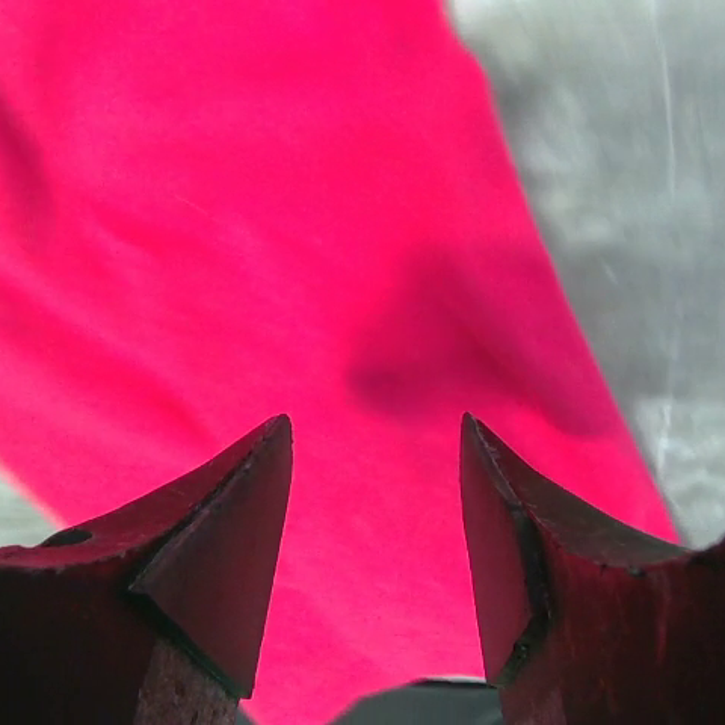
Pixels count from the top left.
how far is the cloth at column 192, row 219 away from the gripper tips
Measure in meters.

0.077 meters.

